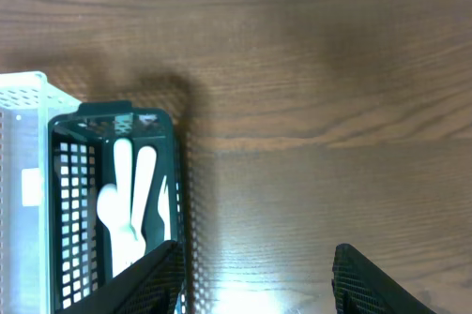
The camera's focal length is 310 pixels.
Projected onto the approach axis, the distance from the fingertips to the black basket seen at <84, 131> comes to 241 mm.
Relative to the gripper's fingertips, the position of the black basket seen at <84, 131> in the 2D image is higher.
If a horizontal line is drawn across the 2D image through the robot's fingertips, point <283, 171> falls above it.
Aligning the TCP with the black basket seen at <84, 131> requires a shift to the left.
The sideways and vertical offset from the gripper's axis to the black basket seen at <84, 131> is 190 mm left and 45 mm down.
